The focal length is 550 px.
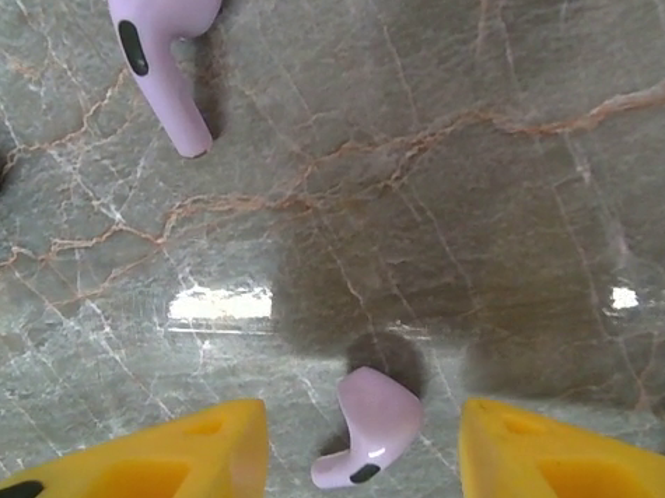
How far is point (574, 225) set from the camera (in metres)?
0.09

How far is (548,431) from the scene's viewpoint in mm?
76

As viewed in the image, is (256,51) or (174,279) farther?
(174,279)

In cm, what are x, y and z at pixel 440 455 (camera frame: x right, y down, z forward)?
(2.1, 4.1, 11.0)

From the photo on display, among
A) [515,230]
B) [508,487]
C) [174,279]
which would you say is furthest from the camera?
[174,279]

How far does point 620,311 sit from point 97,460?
81 millimetres

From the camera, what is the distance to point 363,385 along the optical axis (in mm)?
102

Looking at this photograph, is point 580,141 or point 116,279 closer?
point 580,141

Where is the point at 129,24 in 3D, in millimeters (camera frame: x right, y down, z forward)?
(-28, -31, 75)

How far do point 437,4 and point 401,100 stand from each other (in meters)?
0.01

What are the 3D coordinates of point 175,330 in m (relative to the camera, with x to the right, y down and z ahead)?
(-0.031, 0.016, 0.113)

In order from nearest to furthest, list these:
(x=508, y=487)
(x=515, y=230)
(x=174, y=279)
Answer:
(x=508, y=487), (x=515, y=230), (x=174, y=279)

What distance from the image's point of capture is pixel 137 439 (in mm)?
77

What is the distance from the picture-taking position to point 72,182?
10.4 cm

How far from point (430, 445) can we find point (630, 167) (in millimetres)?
65

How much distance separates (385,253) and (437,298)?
0.48 inches

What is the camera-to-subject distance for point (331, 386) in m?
0.11

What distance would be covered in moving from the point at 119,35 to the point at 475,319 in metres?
0.07

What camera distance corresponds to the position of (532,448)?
72 mm

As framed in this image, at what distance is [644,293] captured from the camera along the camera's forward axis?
0.285 ft

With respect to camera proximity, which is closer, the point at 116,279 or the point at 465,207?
the point at 465,207

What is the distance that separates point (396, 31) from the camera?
0.261 feet
